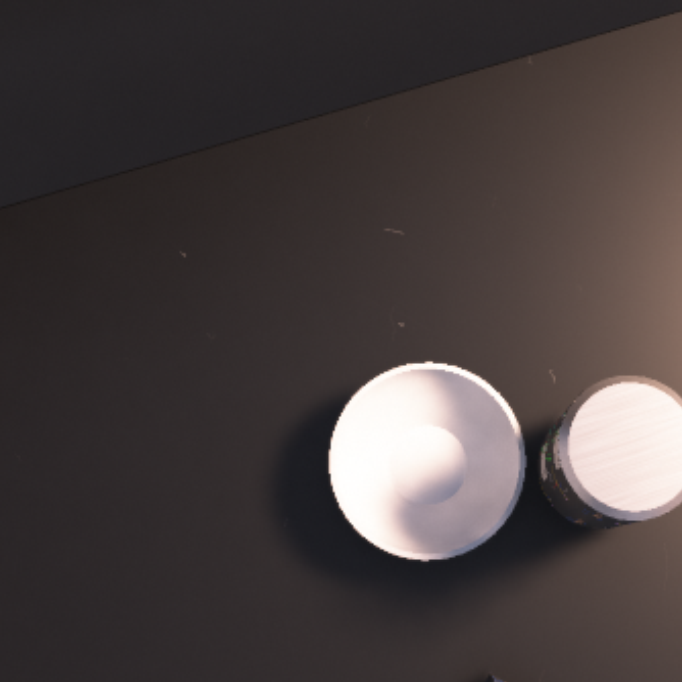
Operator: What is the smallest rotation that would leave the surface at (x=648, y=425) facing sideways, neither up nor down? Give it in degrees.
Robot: 90
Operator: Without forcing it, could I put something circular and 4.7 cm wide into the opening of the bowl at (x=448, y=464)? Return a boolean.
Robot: True
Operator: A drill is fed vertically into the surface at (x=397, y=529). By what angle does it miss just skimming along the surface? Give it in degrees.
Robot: 38
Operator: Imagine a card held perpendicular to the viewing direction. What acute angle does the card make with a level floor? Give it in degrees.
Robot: 11
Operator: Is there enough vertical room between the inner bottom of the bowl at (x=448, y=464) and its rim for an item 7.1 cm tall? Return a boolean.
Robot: False
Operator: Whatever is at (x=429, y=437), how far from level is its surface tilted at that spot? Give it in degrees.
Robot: 1
